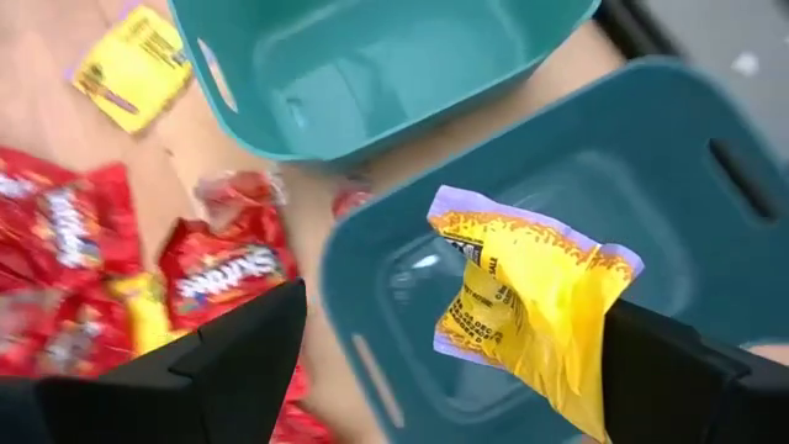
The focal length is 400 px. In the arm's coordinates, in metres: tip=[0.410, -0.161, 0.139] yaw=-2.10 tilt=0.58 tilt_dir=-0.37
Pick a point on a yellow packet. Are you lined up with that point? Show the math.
Yellow packet: pixel (531, 296)
Where the gripper would land: (439, 304)
Gap right in the picture ≈ 0.022 m
Gap up in the picture ≈ -0.001 m
Picture right, in the arm's axes = (cos(yaw), sin(yaw)) = (cos(-2.10), sin(-2.10)) = (-0.505, -0.863)
Picture up, in the arm's axes = (-sin(yaw), cos(yaw)) = (0.863, -0.505)
Move = gap right × picture right + gap up × picture up = 0.022 × (-0.505, -0.863) + (-0.001) × (0.863, -0.505) = (-0.012, -0.018) m
Target = tip + move = (0.410, -0.161) + (-0.012, -0.018) = (0.398, -0.179) m
Length of the move = √((-0.012)² + (-0.018)²) = 0.022 m
Lined up (within 0.02 m)? 0.022 ≥ 0.02, so no
